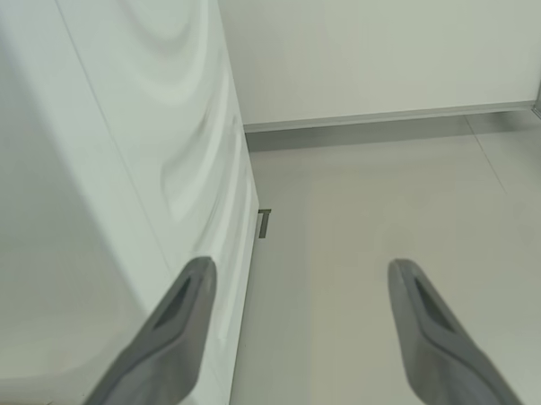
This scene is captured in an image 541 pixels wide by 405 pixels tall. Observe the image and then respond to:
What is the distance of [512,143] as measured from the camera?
2.937 ft

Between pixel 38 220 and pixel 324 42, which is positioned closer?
pixel 38 220

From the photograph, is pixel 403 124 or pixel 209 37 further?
pixel 403 124

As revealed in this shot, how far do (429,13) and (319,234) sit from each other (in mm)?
436

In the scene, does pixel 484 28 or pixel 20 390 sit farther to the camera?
pixel 484 28

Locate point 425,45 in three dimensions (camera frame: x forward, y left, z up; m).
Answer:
(0.821, -0.285, 0.289)

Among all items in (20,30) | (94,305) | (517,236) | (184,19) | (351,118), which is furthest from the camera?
(351,118)

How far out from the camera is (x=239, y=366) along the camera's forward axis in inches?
22.05

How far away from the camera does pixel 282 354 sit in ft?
1.85

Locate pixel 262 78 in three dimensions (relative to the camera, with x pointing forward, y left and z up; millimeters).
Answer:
(870, 16, 239)

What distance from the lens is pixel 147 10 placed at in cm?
36.3

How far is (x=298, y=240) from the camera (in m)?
0.74

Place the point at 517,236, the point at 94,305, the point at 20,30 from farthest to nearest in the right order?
the point at 517,236 > the point at 94,305 > the point at 20,30

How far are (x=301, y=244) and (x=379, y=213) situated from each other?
15.1cm

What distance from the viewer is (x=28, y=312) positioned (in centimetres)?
32.1

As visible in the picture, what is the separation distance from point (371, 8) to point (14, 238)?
709mm

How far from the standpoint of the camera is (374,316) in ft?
1.95

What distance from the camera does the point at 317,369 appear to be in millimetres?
540

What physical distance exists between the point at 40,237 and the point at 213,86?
330 mm

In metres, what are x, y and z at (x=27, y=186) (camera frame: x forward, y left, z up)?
(0.252, 0.137, 0.009)

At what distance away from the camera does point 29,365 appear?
0.37m

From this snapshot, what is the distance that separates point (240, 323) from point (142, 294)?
311 millimetres

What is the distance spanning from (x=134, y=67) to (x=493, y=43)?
2.397 feet
